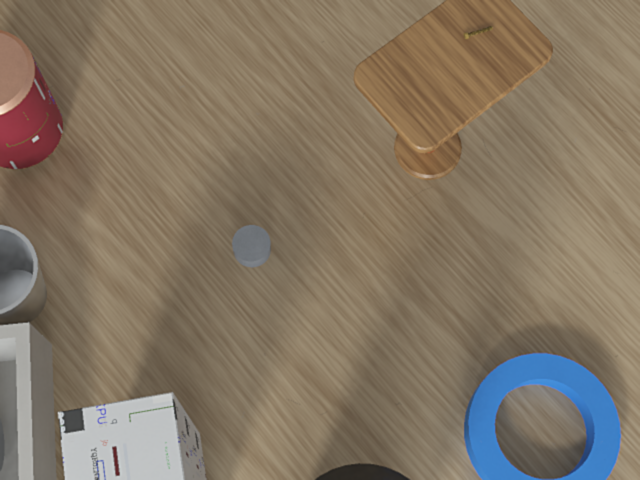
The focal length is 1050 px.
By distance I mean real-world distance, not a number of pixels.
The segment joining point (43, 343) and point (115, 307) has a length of 0.067 m.
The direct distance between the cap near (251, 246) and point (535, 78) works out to 0.291 m.
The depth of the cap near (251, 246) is 0.845 m.
